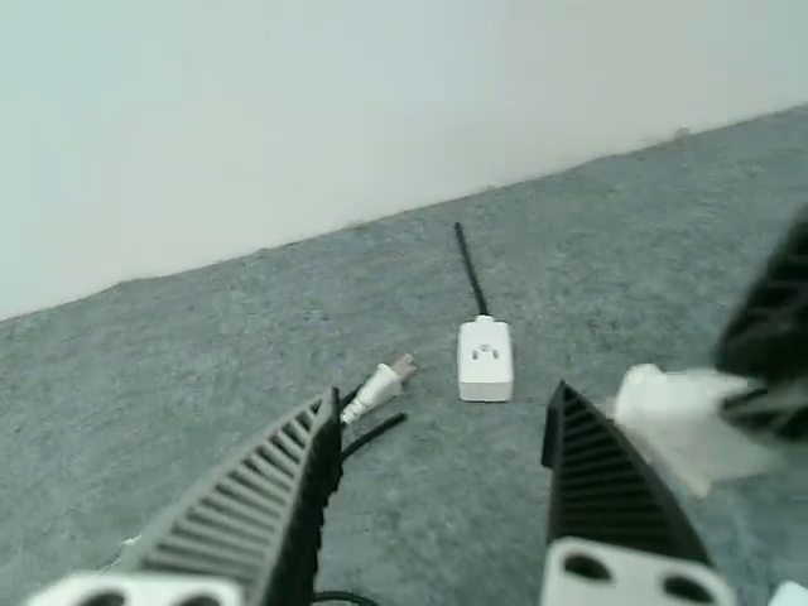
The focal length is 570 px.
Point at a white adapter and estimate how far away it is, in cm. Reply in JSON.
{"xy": [484, 341], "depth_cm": 33.7}
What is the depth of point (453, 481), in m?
0.291
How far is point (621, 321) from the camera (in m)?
0.363
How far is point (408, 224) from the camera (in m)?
0.479
